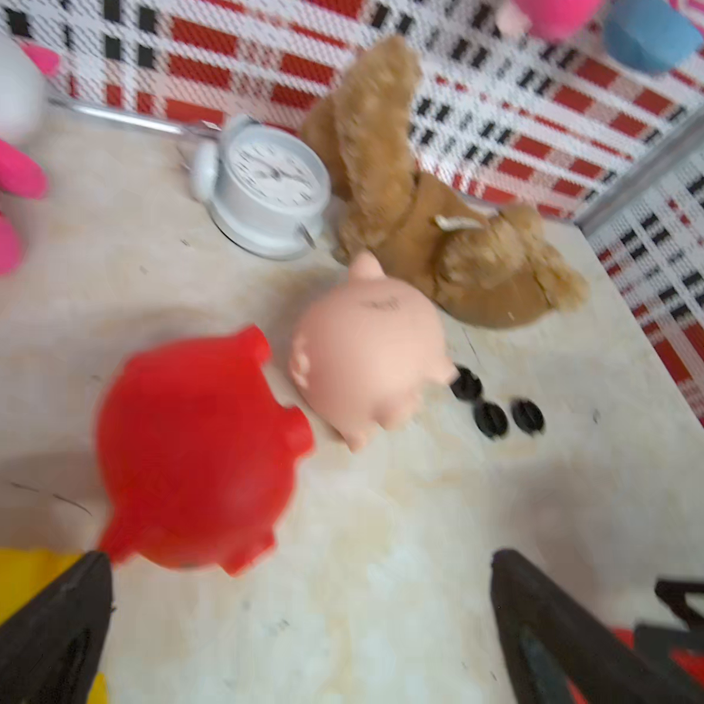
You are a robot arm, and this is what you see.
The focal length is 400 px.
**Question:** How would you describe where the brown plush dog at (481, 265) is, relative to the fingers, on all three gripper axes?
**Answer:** right 14.6 cm, up 0.2 cm, forward 24.3 cm

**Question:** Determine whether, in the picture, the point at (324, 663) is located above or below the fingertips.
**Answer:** below

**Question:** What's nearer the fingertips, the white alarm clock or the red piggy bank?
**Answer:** the red piggy bank

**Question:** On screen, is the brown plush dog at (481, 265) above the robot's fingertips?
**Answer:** yes

